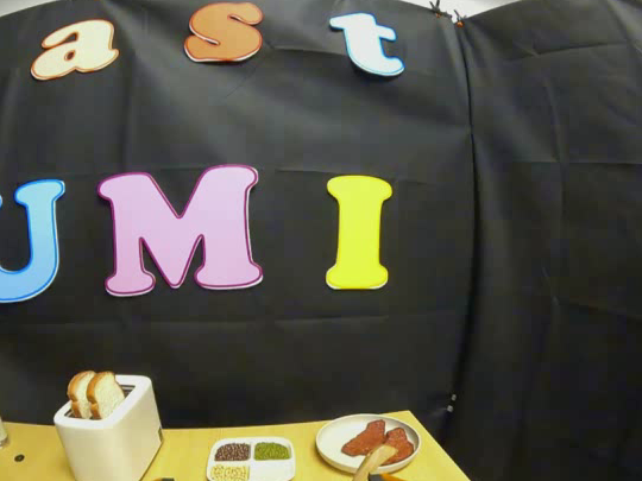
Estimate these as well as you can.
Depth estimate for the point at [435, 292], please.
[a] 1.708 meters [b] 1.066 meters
[b]
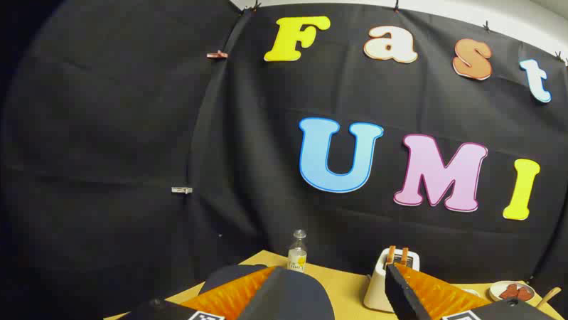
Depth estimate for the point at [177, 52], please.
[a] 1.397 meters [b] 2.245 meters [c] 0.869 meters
[c]
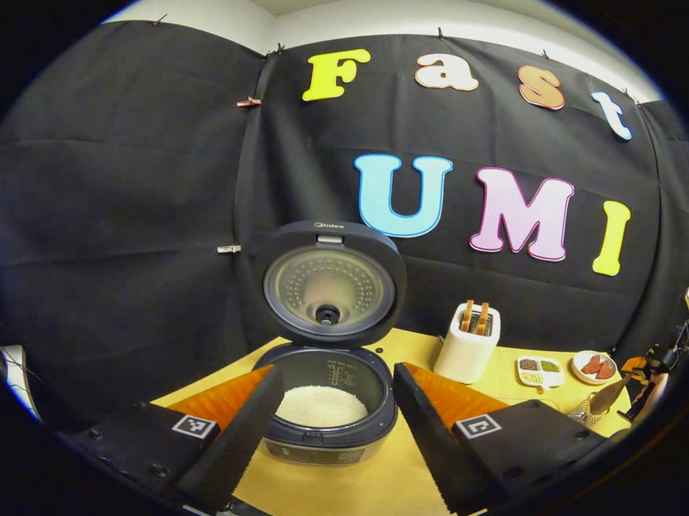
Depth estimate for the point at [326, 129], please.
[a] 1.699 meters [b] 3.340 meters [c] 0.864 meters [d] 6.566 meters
[c]
